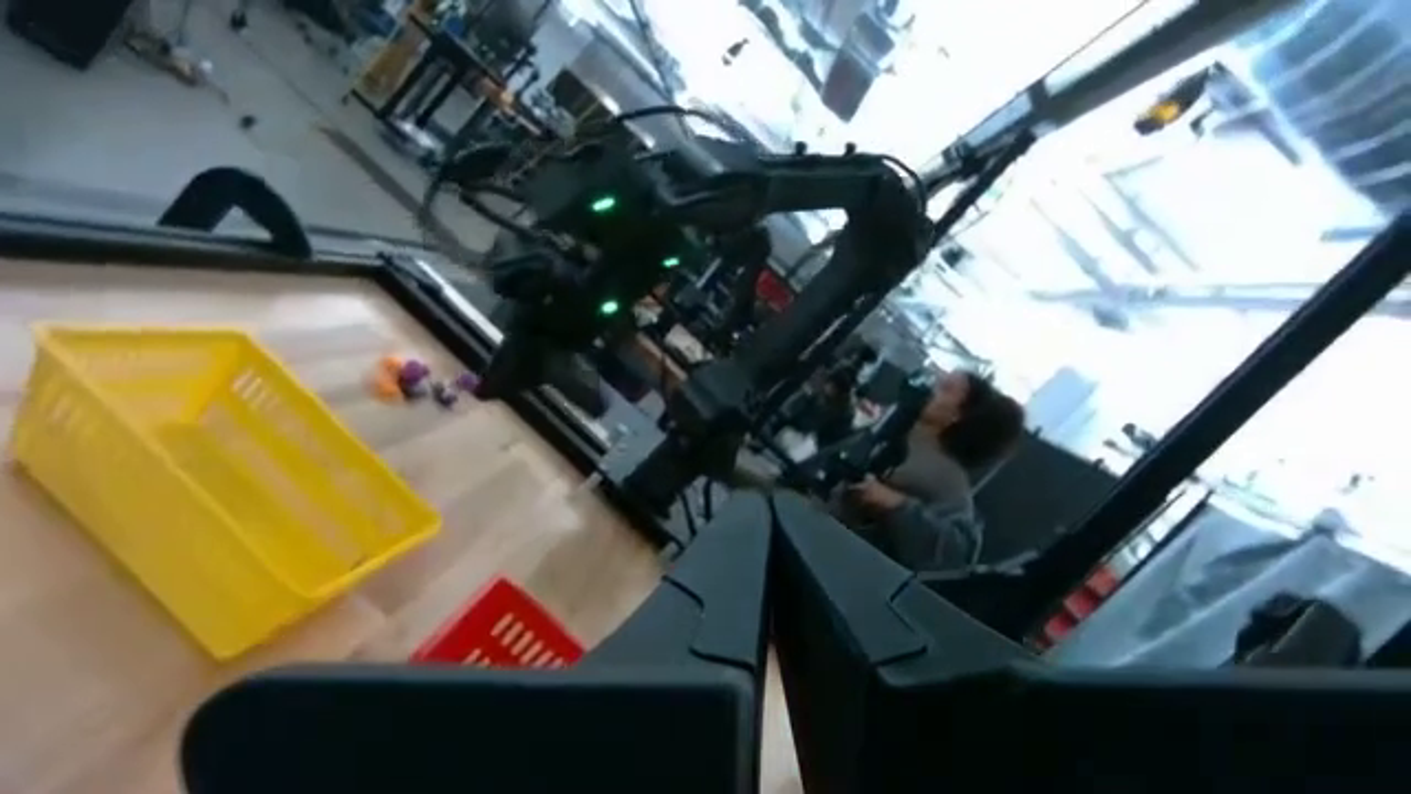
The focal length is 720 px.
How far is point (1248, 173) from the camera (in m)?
3.15
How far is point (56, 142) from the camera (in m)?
2.22
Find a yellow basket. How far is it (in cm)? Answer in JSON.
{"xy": [261, 497], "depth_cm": 36.8}
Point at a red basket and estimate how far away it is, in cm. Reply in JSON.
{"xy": [501, 636], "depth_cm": 37.5}
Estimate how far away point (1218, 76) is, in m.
2.87
